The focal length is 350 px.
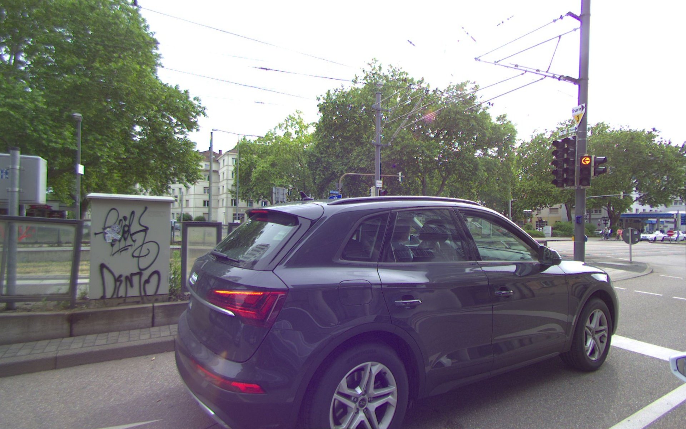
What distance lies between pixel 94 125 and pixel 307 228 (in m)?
35.1

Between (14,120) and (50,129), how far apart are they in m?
1.71

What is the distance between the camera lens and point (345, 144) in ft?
180

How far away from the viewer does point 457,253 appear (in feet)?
9.06

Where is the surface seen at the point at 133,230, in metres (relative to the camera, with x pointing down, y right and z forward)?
(0.15, -2.47, 4.09)

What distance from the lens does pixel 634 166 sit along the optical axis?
59275mm

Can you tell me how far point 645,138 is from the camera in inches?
2388

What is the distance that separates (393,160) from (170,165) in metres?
21.9

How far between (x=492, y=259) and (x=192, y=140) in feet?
112

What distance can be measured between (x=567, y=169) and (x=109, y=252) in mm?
10583

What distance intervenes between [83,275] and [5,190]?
3.65 feet

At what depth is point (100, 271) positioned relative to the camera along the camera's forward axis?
3949mm

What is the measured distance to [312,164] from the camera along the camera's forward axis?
44.8 meters

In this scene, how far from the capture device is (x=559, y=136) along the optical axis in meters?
10.1

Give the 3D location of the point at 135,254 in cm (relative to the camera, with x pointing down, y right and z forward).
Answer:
(42, -247, 413)

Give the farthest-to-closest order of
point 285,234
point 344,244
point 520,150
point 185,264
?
point 520,150, point 185,264, point 344,244, point 285,234

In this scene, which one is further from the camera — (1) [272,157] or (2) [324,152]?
(1) [272,157]

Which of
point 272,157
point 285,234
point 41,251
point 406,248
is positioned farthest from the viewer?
point 272,157

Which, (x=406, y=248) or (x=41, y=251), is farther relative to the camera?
(x=41, y=251)

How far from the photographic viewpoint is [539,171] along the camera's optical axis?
7505 cm

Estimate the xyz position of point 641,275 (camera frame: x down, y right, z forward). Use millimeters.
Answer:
(1517, 7965, 9464)

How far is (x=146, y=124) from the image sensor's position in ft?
101

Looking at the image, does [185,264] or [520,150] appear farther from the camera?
[520,150]
